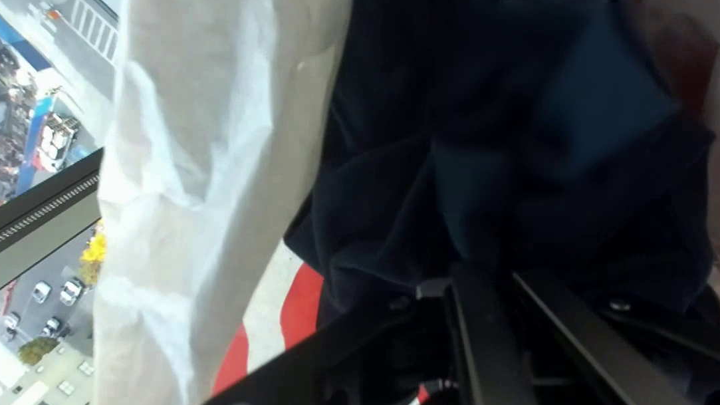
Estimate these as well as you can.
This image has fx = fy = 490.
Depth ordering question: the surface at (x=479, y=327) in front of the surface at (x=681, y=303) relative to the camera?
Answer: yes
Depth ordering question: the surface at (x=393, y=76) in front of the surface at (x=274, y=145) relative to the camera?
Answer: no
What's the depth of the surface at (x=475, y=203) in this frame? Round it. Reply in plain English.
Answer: Relative to the camera, the surface at (x=475, y=203) sits at a depth of 5 inches.
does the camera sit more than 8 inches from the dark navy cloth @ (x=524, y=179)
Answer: no
